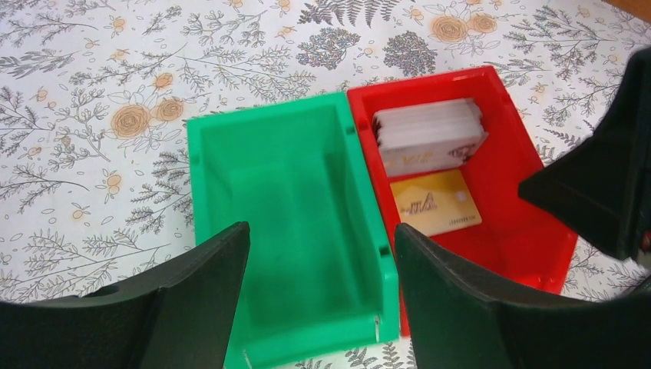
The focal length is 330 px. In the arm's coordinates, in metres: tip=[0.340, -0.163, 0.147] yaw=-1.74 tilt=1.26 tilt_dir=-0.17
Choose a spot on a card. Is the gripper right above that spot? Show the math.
Card: pixel (434, 203)
Spot straight below the gripper: (325, 272)
Gap right in the image ~ 0.098 m
Gap up in the image ~ 0.060 m
Image right, in the arm's axes = (cos(yaw), sin(yaw)) = (cos(-1.74), sin(-1.74)) = (-0.168, -0.986)
Image up, in the arm's axes = (-sin(yaw), cos(yaw)) = (0.986, -0.168)
Move = gap right * image right + gap up * image up = 0.098 * (-0.168, -0.986) + 0.060 * (0.986, -0.168) = (0.043, -0.107) m
New position = tip + move = (0.340, -0.163) + (0.043, -0.107) = (0.383, -0.270) m
Length of the move = sqrt(0.043**2 + (-0.107)**2) = 0.115 m
Lined up (within 0.02 m)? 0.115 >= 0.02, so no
